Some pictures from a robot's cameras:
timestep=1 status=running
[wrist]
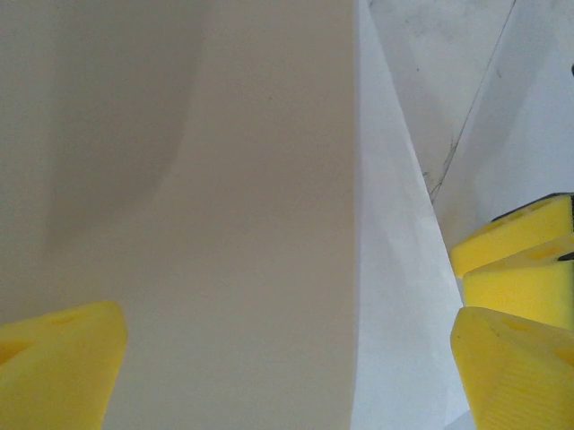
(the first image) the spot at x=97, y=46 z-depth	93 mm
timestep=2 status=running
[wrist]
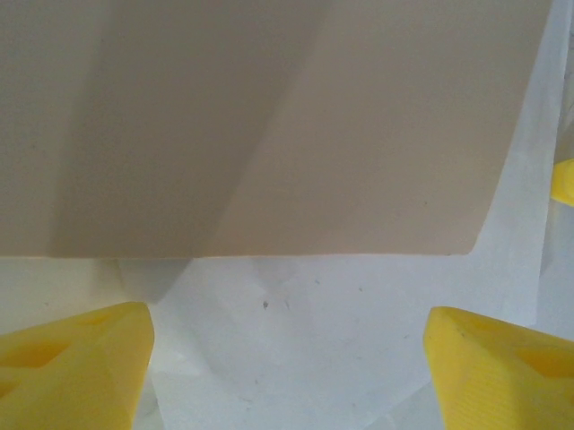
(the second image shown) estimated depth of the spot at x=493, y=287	193 mm
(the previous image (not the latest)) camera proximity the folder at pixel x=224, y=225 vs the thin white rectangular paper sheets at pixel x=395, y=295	the folder
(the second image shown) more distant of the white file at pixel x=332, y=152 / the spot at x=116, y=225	the white file at pixel x=332, y=152
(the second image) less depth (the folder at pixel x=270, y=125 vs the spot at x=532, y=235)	the folder at pixel x=270, y=125
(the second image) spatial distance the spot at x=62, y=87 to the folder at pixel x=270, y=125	51 mm
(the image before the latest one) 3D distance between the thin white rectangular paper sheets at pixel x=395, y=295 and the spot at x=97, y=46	162 mm
